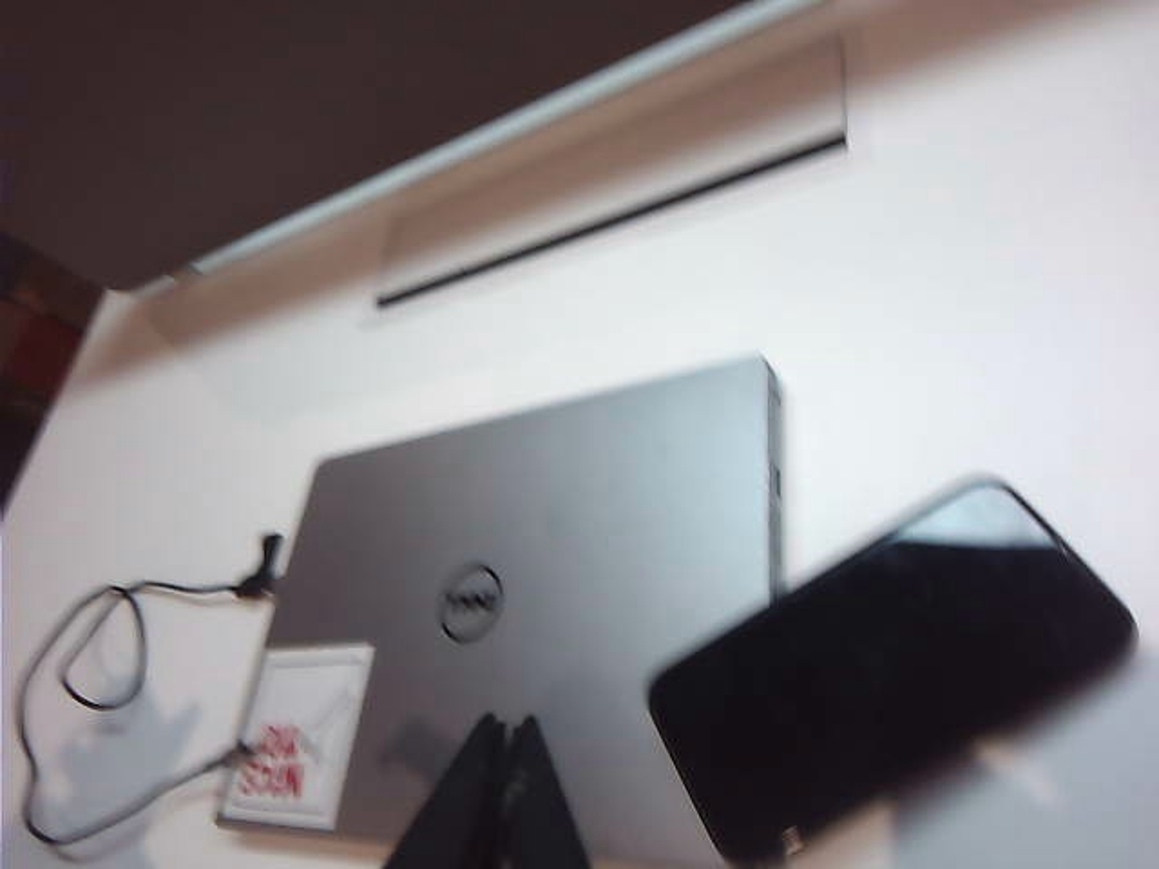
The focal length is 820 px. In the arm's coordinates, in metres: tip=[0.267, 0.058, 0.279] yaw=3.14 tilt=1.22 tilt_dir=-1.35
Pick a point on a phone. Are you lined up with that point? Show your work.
Phone: at (967, 616)
Where the gripper would land, going straight down: below the image
Offset right in the image ≈ 0.028 m
Offset up in the image ≈ 0.095 m
Image right, in the arm's axes = (cos(yaw), sin(yaw)) = (cos(3.14), sin(3.14)) = (-1.000, 0.002)
Image up, in the arm's axes = (-sin(yaw), cos(yaw)) = (-0.002, -1.000)
Move = offset right × image right + offset up × image up = 0.028 × (-1.000, 0.002) + 0.095 × (-0.002, -1.000) = (-0.028, -0.095) m
Goal = tip + move = (0.267, 0.058) + (-0.028, -0.095) = (0.239, -0.037) m
Distance to move = √((-0.028)² + (-0.095)²) = 0.099 m
Lined up (within 0.02 m)? 0.099 ≥ 0.02, so no
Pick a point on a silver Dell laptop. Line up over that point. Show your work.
Silver Dell laptop: at (526, 562)
Where the gripper would land, going straight down: below the image
Offset right in the image ≈ -0.168 m
Offset up in the image ≈ 0.160 m
Image right, in the arm's axes = (cos(yaw), sin(yaw)) = (cos(3.14), sin(3.14)) = (-1.000, 0.002)
Image up, in the arm's axes = (-sin(yaw), cos(yaw)) = (-0.002, -1.000)
Move = offset right × image right + offset up × image up = -0.168 × (-1.000, 0.002) + 0.160 × (-0.002, -1.000) = (0.168, -0.160) m
Goal = tip + move = (0.267, 0.058) + (0.168, -0.160) = (0.435, -0.102) m
Distance to move = √(0.168² + (-0.160)²) = 0.232 m
Already lined up (within 0.02 m)? 0.232 ≥ 0.02, so no
